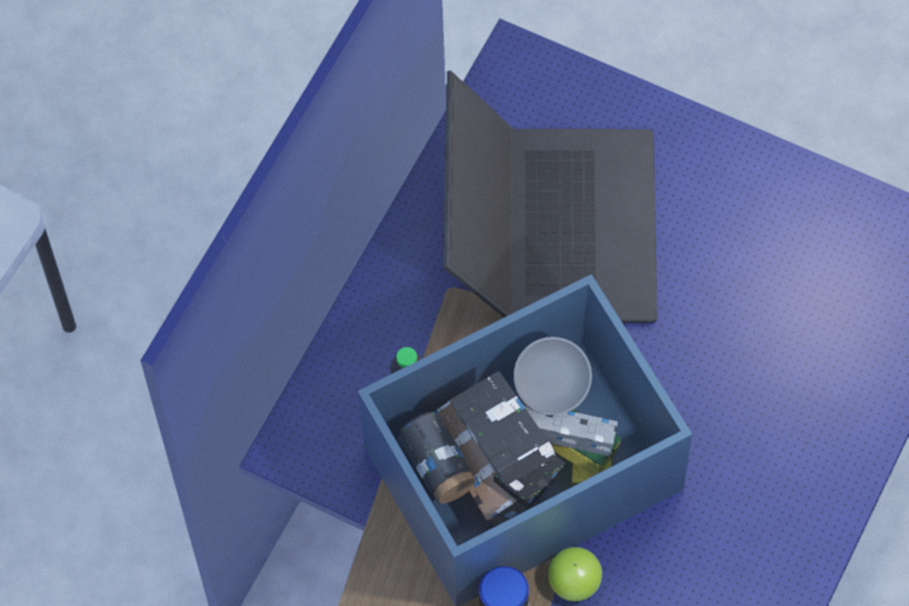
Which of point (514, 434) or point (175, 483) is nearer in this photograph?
point (514, 434)

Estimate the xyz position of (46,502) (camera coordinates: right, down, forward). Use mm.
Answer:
(-773, 378, 5392)

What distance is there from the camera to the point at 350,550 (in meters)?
5.340

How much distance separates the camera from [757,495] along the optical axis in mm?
4385

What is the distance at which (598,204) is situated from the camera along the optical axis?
4.593 metres

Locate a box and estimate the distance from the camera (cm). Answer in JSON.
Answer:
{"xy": [503, 428], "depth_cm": 420.4}

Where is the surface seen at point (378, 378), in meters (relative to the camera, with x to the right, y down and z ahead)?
(-0.120, 0.119, 4.480)

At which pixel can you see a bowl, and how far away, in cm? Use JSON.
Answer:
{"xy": [552, 376], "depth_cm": 431.6}

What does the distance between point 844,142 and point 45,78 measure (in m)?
1.623

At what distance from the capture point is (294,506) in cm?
535.4

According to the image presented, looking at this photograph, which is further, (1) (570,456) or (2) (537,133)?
(2) (537,133)

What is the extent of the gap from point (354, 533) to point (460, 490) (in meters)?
1.094

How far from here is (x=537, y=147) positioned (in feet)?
15.223

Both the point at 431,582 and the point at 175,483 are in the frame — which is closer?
the point at 431,582

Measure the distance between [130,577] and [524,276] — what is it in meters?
1.201

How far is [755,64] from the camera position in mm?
5781

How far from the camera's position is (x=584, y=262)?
4548 millimetres

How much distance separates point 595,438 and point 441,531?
0.304 metres

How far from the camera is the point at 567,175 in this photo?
461.5 centimetres
